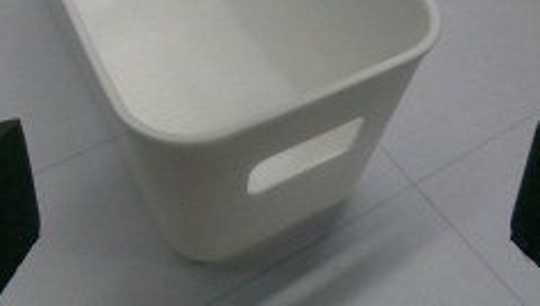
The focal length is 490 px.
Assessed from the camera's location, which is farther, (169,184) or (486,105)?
(486,105)

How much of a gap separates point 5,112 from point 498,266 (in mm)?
236

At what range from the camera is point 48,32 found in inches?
10.64

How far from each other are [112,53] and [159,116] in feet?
0.169

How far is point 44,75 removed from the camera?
0.827ft

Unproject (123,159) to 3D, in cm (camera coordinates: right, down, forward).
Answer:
(-6.8, 0.3, 22.5)

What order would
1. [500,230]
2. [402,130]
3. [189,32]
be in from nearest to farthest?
[500,230]
[402,130]
[189,32]

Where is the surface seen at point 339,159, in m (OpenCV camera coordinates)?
(0.024, 0.003, 0.171)

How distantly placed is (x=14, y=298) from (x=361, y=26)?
168 millimetres

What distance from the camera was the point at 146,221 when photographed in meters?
0.208

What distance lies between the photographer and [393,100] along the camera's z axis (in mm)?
155

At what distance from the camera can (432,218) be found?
0.215 meters

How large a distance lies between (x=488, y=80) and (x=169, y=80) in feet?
0.542

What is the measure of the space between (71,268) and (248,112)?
0.108 metres

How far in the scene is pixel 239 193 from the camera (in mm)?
149

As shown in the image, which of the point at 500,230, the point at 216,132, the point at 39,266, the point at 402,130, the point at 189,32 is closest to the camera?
the point at 216,132

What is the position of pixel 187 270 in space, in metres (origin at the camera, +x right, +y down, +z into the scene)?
(-0.034, 0.048, 0.196)

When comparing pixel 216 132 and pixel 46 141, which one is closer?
pixel 216 132

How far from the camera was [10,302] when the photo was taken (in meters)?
0.184

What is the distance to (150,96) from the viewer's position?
24.5 cm

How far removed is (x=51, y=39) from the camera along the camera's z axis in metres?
0.267

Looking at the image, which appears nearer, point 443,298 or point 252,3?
point 443,298

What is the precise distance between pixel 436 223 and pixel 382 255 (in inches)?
1.16
